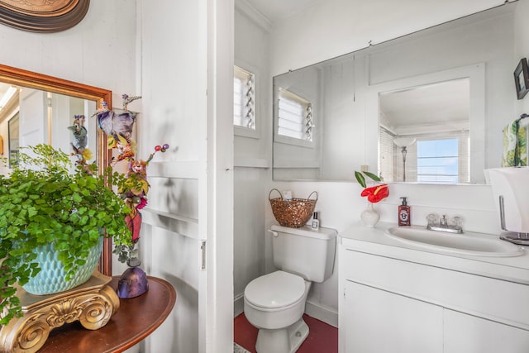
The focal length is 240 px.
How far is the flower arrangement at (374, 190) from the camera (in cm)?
153.9
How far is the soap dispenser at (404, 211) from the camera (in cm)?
151.5
